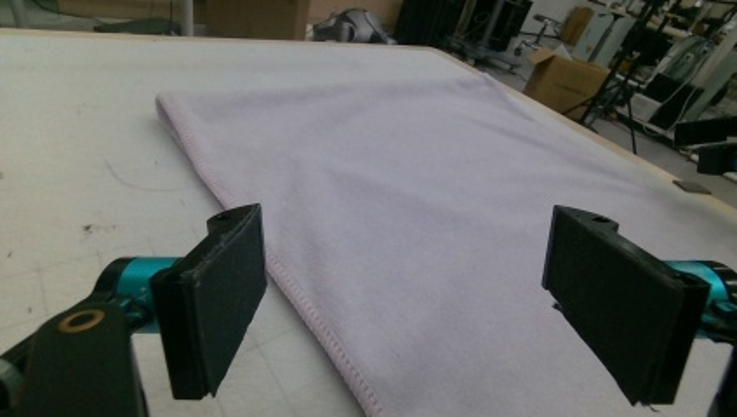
camera range gap point (670, 112) over point (4, 263) (centimeters): 262.1
closer to camera (point (395, 294) vs point (423, 32)): point (395, 294)
point (306, 384) distance to camera (centimeters): 14.0
depth of point (468, 320) (centimeters): 18.4
point (30, 284) depth estimate (centimeters): 14.3
